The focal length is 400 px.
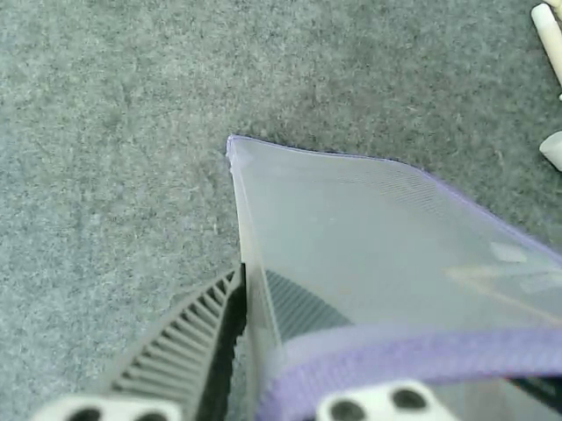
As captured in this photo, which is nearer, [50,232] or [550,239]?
[50,232]

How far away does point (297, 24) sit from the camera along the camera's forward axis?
0.269 meters

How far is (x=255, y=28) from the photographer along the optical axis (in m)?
0.266

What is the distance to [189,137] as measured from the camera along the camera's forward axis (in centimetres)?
26.3

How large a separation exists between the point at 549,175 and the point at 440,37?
12.9 centimetres

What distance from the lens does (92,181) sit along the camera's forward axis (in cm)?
25.8

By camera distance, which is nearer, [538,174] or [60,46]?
[60,46]

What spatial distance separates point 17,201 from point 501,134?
33.3 cm

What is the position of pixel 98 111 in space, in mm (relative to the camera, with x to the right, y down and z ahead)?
(-116, -64, 256)

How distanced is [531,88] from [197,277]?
0.275 meters

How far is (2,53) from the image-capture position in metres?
0.249

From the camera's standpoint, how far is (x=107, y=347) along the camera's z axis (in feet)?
0.872

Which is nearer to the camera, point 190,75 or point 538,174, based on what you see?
point 190,75

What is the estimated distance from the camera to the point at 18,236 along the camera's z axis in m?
0.255

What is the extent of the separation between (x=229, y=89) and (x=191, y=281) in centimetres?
13.2

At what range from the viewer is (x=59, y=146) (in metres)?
0.254

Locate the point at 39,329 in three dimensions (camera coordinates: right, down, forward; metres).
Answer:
(-0.157, 0.077, 0.260)

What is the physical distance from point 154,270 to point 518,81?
290mm

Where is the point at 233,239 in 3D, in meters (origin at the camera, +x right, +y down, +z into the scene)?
(-0.032, 0.019, 0.271)

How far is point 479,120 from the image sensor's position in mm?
285

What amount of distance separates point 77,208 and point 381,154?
207 millimetres
